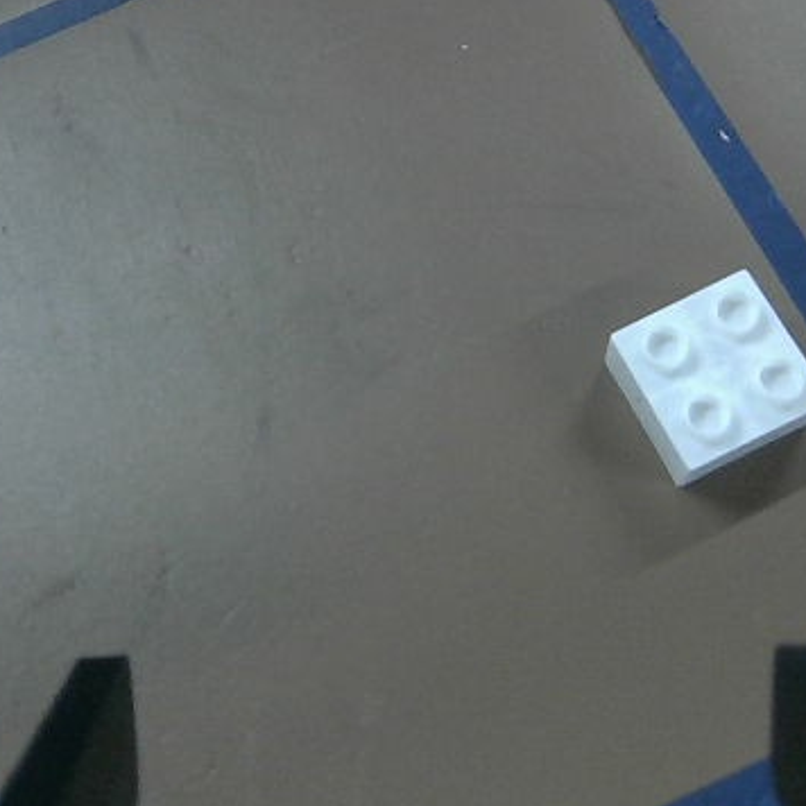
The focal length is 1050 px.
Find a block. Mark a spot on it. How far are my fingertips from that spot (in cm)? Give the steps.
Where the fingertips would meet: at (446, 678), depth ≈ 16.0 cm
Block: at (714, 376), depth ≈ 21.0 cm
Ahead = object depth - fingertip depth = 21.0 - 16.0 = 5.0 cm
Right of the fingertips ≈ 5.7 cm
Down from the fingertips ≈ -4.2 cm
Straight-line distance = √(ahead² + right² + down²) = √(5.0² + 5.7² + (-4.2)²) = 8.7 cm
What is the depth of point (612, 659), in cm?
21.4
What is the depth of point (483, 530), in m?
0.226
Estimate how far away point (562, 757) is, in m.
0.209
